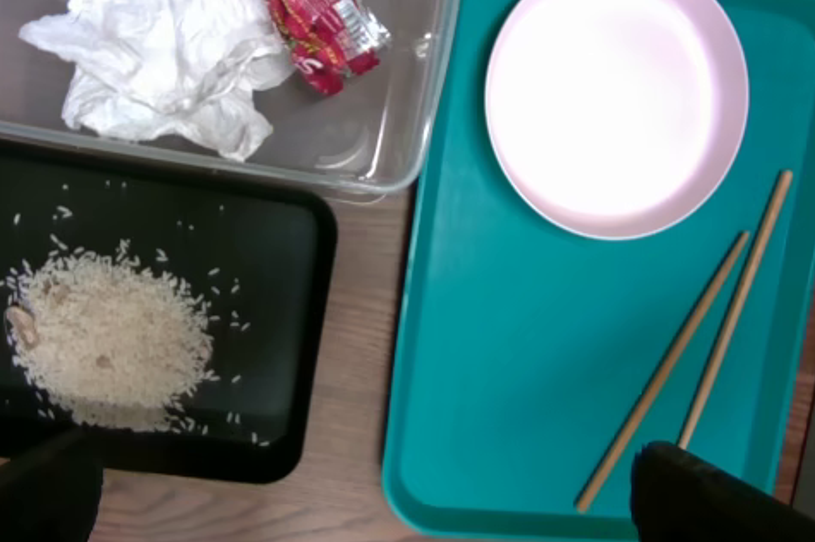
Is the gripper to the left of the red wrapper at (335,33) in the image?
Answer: no
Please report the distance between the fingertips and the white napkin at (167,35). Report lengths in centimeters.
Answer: 31.4
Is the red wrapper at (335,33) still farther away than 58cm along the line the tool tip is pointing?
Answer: no
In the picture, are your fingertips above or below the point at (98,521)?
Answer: above
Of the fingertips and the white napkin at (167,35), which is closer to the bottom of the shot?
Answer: the fingertips
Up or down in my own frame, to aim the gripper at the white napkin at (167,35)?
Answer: up
